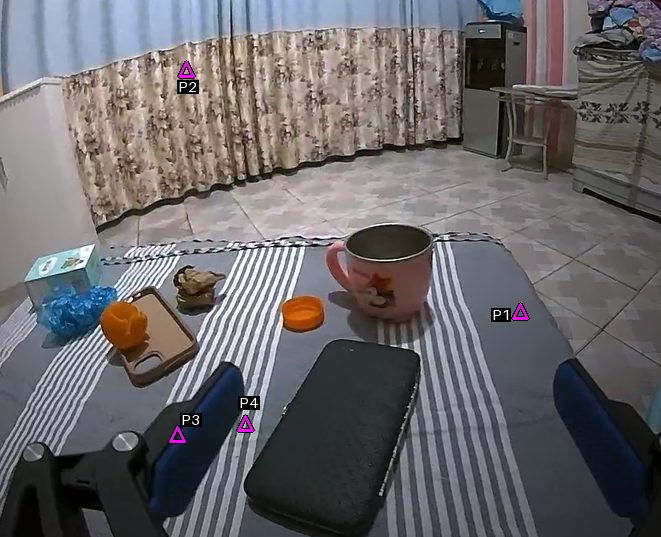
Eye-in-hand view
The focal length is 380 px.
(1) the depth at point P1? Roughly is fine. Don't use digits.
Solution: thirty-three centimetres
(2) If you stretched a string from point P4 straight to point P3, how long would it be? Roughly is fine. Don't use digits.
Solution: twenty centimetres
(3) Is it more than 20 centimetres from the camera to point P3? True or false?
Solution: false
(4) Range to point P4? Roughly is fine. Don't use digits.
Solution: twenty-six centimetres
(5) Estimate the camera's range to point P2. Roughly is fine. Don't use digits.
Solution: one hundred ninety centimetres
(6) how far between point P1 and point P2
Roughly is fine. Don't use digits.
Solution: two hundred twenty-four centimetres
